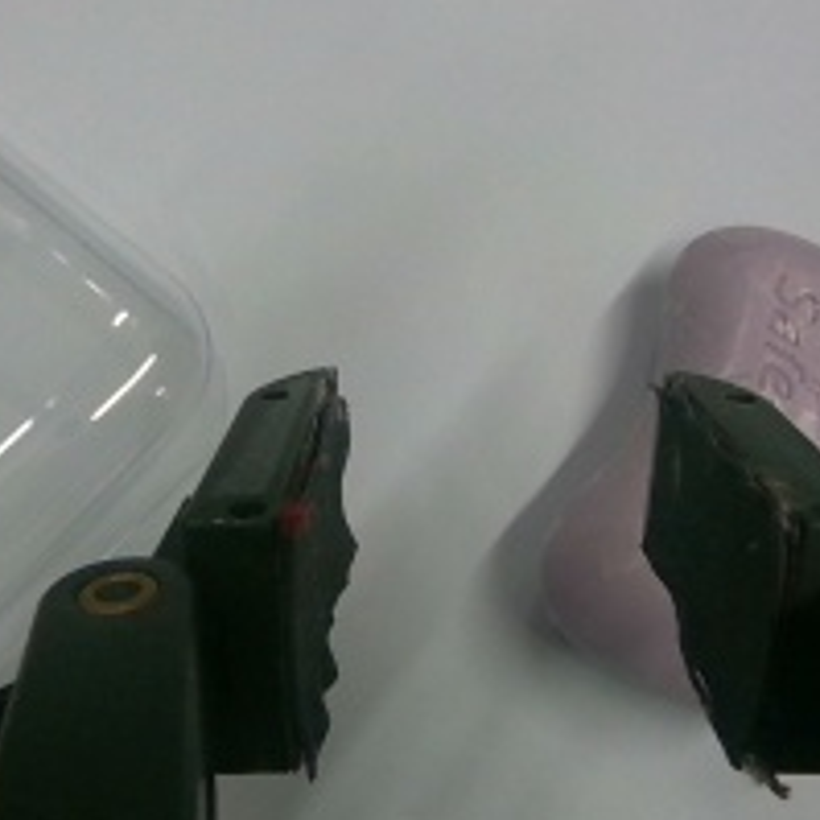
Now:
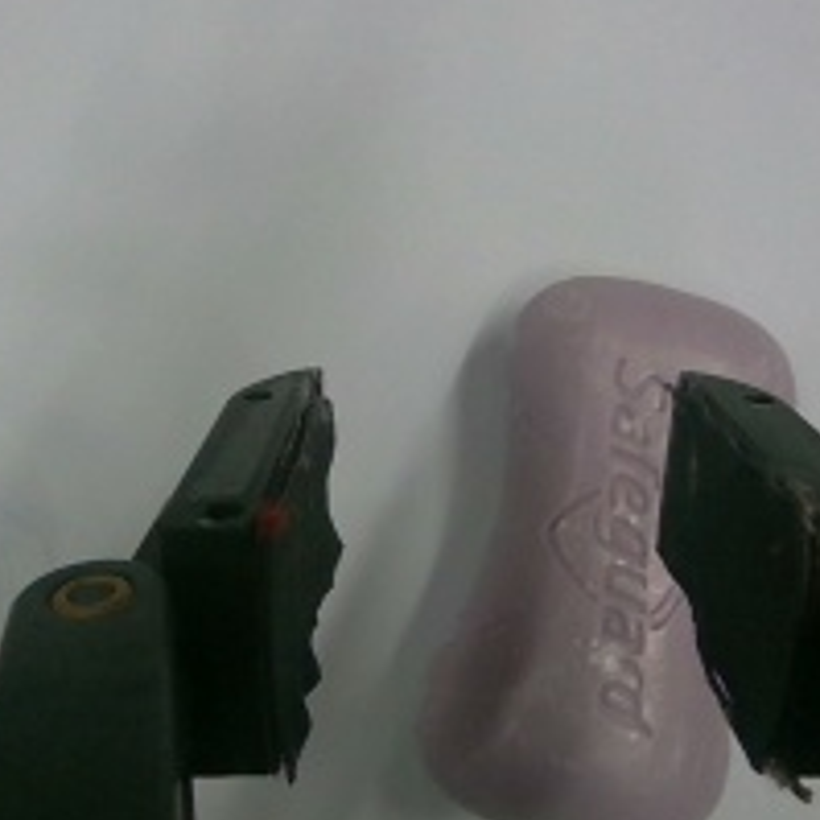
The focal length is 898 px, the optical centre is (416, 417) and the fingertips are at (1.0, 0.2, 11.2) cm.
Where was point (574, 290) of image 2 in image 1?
[732, 236]
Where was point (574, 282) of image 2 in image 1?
[733, 229]
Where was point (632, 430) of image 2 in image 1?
[786, 332]
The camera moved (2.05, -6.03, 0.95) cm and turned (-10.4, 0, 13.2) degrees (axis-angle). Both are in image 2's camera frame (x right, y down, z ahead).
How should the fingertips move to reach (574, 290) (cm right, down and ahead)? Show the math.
Same point in image 1: (732, 236)
Lens distortion: small
Without the rotation = (732, 236) rotated by (10.4, 0, -13.2) degrees = (680, -14)
Disparity in y = -14 - 290 = -304 px
Pixels from centre = -14 - 417 = -431 px
Depth = (focal length * move down - pixels from centre * move ahead) / disparity = (898 * (-6.03) - (-431) * 0.95) / (-304) = (-5414.94 - (-409.45)) / (-304) = -5005.49 / (-304) = 16.5 cm
Right of the camera = (x - centre x) * depth / focal length = (574 - 416) * 16.5 / 898 = 2.9 cm
Down from the camera = (y - centre y) * depth / focal length = (290 - 417) * 16.5 / 898 = -2.3 cm
From the fingertips = (right, down, depth) - fingertips = (2.9, -2.3, 16.5) - (1.0, 0.2, 11.2) = (1.9, -2.5, 5.3) cm
Between the fingers? no
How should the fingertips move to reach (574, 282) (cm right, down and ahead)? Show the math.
Same point in image 1: (733, 229)
Lens distortion: small
Without the rotation = (733, 229) rotated by (10.4, 0, -13.2) degrees = (679, -23)
Disparity in y = -23 - 282 = -305 px
Pixels from centre = -23 - 417 = -440 px
Depth = (focal length * move down - pixels from centre * move ahead) / disparity = (898 * (-6.03) - (-440) * 0.95) / (-305) = (-5414.94 - (-418)) / (-305) = -4996.94 / (-305) = 16.4 cm
Right of the camera = (x - centre x) * depth / focal length = (574 - 416) * 16.4 / 898 = 2.9 cm
Down from the camera = (y - centre y) * depth / focal length = (282 - 417) * 16.4 / 898 = -2.5 cm
From the fingertips = (right, down, depth) - fingertips = (2.9, -2.5, 16.4) - (1.0, 0.2, 11.2) = (1.9, -2.7, 5.2) cm
Between the fingers? no
